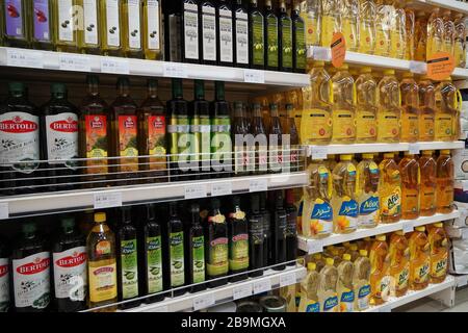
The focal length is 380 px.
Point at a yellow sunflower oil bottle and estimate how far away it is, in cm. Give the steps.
Pixel: (317, 108)
Opposite edges: (315, 144), (319, 61)
Apparent size = sqrt((319 - 315)**2 + (144 - 61)**2) = 83 px
True size ~ 27.2 cm
Distance from the camera = focal length * true size / apparent size = 380 * 27.2 / 83 = 124.5 cm
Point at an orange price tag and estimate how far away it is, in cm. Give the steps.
Pixel: (338, 49)
Opposite edges: (338, 32), (338, 67)
Apparent size = 67 - 32 = 35 px
True size ~ 10.9 cm
Distance from the camera = focal length * true size / apparent size = 380 * 10.9 / 35 = 118.3 cm
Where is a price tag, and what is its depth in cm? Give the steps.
Pixel: (24, 58)
Opposite edges: (6, 56), (43, 60)
Apparent size = sqrt((43 - 6)**2 + (60 - 56)**2) = 37 px
True size ~ 8.1 cm
Distance from the camera = focal length * true size / apparent size = 380 * 8.1 / 37 = 83.2 cm
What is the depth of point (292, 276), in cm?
119.3
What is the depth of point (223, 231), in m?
1.104
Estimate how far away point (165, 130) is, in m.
1.047
